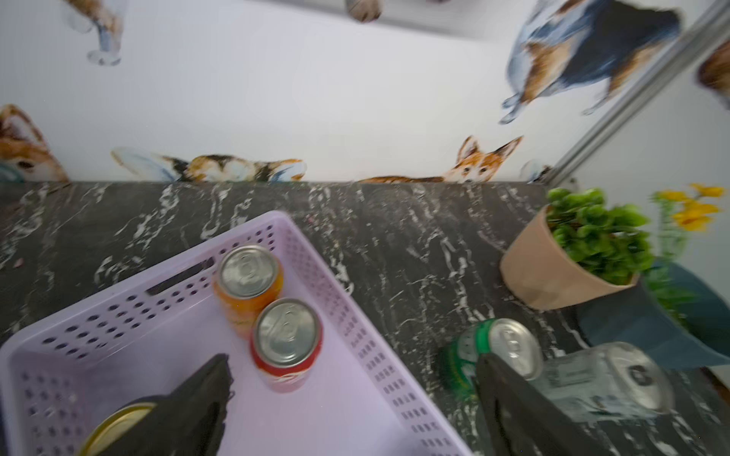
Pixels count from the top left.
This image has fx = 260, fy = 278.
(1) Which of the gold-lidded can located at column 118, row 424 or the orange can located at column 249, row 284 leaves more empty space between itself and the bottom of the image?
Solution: the orange can
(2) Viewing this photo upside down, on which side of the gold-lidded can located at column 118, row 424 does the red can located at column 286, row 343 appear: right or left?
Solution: left
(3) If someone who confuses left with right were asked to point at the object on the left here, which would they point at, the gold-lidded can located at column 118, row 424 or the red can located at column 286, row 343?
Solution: the red can
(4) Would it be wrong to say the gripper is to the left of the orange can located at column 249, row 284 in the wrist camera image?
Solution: yes
